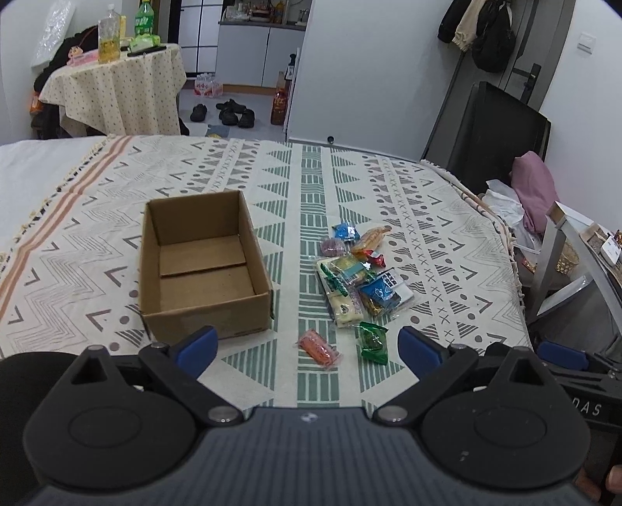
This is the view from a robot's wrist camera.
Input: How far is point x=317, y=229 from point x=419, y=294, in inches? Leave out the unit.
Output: 8.9
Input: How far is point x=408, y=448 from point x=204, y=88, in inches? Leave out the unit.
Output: 111.8
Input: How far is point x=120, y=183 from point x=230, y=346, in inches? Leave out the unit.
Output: 19.8
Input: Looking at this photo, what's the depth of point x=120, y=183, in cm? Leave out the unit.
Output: 57.0
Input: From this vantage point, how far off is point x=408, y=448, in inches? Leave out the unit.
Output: 1.9
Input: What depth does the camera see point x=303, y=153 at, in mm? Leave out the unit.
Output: 771
